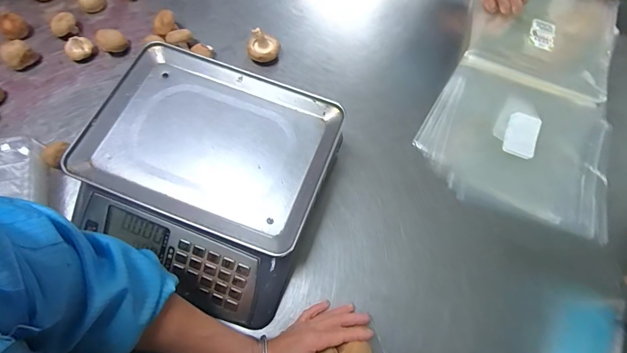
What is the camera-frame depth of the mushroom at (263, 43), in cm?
66.5
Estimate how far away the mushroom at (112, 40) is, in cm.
65.0
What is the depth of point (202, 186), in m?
0.47
